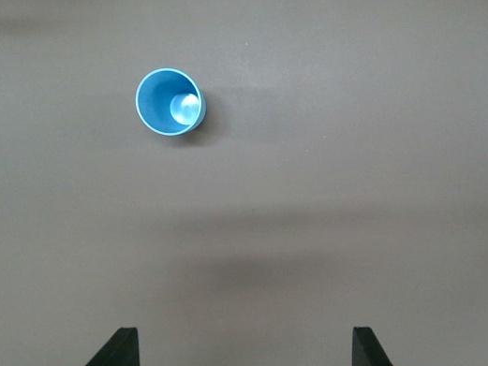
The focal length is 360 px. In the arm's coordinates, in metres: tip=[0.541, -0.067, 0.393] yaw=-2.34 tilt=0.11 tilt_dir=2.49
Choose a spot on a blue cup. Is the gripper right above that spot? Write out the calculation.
Blue cup: at (170, 100)
Where the gripper would land: (259, 187)
Gap right in the picture ≈ -0.127 m
Gap up in the picture ≈ 0.131 m
Picture right, in the arm's axes = (cos(yaw), sin(yaw)) = (cos(-2.34), sin(-2.34)) = (-0.696, -0.718)
Picture up, in the arm's axes = (-sin(yaw), cos(yaw)) = (0.718, -0.696)
Move = gap right × picture right + gap up × picture up = -0.127 × (-0.696, -0.718) + 0.131 × (0.718, -0.696) = (0.182, 0.000) m
Goal = tip + move = (0.541, -0.067) + (0.182, 0.000) = (0.723, -0.067) m
Distance to move = √(0.182² + 0.000²) = 0.182 m
Lined up (within 0.02 m)? 0.182 ≥ 0.02, so no
